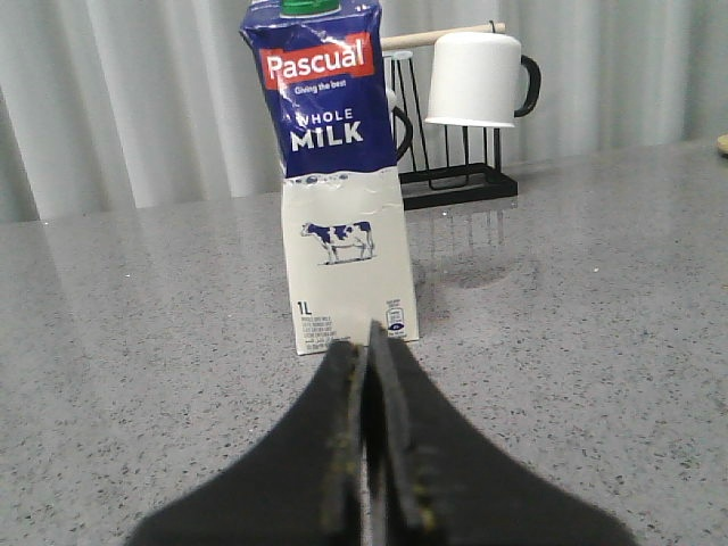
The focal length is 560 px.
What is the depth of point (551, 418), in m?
0.26
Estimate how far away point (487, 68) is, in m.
0.54
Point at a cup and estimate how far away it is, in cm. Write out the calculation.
Location: (476, 65)
Endpoints: (481, 126), (488, 33)
Apparent span = √((488 − 481)² + (126 − 33)²) = 93 px
True span ≈ 8.6 cm
Depth = focal length × true span ÷ apparent span = 560 × 8.6 ÷ 93 = 51.8 cm
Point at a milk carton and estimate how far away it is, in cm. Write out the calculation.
Location: (316, 51)
Endpoints: (283, 177), (395, 164)
Apparent span = √((395 − 283)² + (177 − 164)²) = 113 px
True span ≈ 5.9 cm
Depth = focal length × true span ÷ apparent span = 560 × 5.9 ÷ 113 = 29.2 cm
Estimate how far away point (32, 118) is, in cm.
72.0
